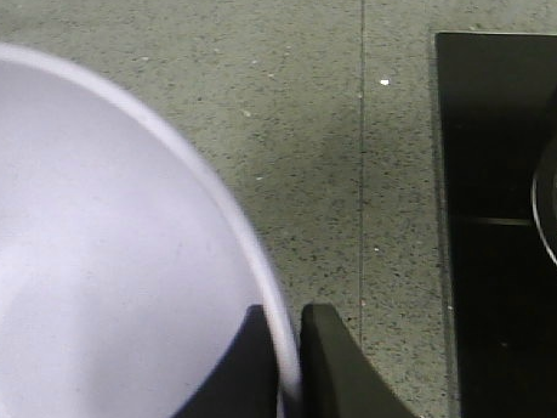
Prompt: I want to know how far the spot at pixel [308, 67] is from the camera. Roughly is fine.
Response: 502 mm.

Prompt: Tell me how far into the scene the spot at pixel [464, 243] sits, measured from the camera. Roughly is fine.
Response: 415 mm.

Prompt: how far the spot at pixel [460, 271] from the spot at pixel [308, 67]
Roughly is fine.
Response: 212 mm.

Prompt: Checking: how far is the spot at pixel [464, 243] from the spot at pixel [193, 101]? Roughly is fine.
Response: 240 mm.

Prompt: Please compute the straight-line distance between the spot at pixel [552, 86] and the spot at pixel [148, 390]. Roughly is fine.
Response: 435 mm.

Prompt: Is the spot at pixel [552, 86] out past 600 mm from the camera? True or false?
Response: False.

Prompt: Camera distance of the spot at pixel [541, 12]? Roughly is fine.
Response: 519 mm.

